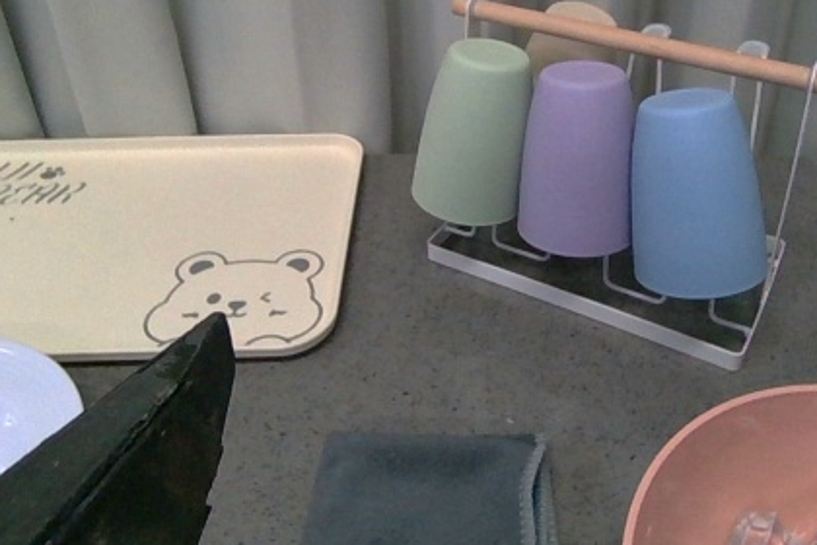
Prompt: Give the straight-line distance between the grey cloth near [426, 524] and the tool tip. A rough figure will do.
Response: approximately 32 centimetres

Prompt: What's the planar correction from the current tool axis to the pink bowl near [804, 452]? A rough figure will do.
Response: right: 14 centimetres, then down: 21 centimetres

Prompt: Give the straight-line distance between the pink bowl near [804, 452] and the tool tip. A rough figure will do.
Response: approximately 30 centimetres

